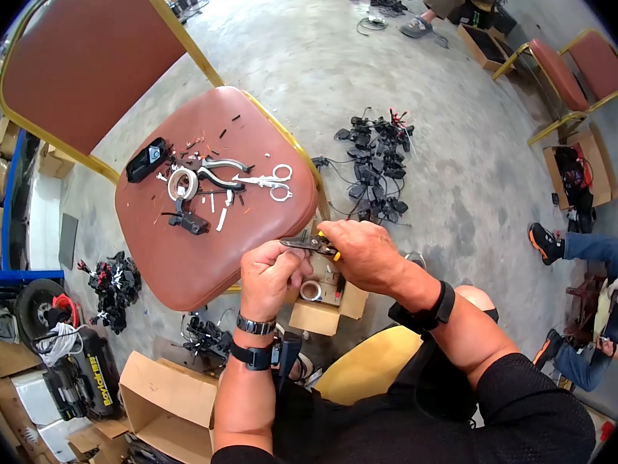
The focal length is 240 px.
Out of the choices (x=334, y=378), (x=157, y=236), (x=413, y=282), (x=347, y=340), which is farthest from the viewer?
(x=347, y=340)

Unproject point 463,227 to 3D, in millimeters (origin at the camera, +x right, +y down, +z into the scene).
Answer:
(604, -20, 785)

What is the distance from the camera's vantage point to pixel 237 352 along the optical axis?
0.953 ft

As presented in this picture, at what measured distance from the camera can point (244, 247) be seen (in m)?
0.368

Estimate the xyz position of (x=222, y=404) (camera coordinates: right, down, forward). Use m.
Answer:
(-0.129, 0.257, 0.269)

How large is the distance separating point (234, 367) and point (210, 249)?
192 mm

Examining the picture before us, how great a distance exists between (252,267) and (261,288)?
29 millimetres

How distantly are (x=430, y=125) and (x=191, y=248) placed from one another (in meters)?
0.965

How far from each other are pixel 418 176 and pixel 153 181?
839 millimetres

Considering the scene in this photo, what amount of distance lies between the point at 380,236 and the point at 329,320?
1.423 feet

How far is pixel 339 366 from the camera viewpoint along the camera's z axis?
0.521 m

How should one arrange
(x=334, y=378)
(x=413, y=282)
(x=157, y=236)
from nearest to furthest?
(x=413, y=282) → (x=157, y=236) → (x=334, y=378)

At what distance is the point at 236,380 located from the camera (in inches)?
10.95

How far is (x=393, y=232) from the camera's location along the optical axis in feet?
2.595

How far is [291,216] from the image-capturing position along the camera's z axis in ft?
1.227

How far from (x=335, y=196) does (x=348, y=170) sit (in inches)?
4.34

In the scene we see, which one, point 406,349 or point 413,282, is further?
point 406,349

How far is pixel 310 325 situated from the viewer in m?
0.654

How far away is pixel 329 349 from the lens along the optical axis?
0.742m

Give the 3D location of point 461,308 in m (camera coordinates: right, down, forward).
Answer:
(0.212, 0.105, 0.268)

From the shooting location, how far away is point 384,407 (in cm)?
37.7

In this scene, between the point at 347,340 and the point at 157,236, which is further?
the point at 347,340

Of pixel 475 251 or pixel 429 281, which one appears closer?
pixel 429 281
